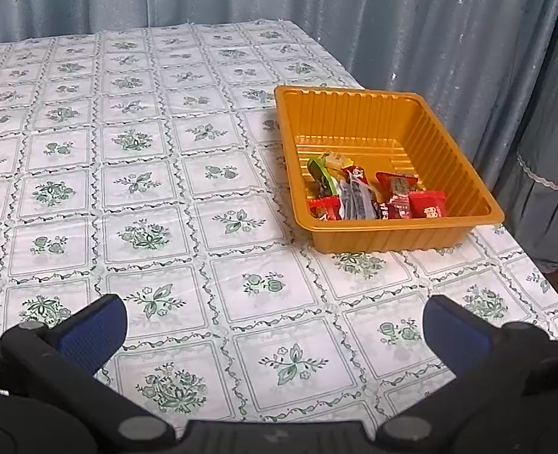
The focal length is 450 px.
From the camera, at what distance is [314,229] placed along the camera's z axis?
0.394m

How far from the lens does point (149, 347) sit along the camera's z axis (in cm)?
35.9

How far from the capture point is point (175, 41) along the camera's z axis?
2.722 ft

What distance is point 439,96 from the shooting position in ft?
4.645

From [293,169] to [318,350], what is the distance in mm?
181

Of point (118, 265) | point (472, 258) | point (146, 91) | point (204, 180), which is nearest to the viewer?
point (118, 265)

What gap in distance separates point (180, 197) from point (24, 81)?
1.375 ft

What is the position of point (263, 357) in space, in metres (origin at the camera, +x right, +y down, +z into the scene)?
(-0.013, 0.108, 0.366)

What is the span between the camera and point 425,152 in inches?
22.16

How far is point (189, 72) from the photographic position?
727mm

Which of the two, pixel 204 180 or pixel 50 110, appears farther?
pixel 50 110

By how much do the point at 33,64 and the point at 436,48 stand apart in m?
1.144

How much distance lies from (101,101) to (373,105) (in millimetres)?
404

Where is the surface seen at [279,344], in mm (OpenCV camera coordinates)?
(0, 100, 375)

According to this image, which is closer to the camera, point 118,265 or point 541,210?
point 118,265

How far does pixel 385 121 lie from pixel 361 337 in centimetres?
34.3

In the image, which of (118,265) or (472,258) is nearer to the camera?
(118,265)

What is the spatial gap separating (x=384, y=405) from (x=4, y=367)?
0.313m

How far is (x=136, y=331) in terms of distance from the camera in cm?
36.8

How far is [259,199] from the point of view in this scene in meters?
0.512

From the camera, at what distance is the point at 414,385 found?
0.354 metres

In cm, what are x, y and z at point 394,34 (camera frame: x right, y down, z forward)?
(30.6, -50.0, 109.0)

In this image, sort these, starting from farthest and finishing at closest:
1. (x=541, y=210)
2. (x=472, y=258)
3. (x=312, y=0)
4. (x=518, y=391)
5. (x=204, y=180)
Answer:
(x=541, y=210), (x=312, y=0), (x=204, y=180), (x=472, y=258), (x=518, y=391)
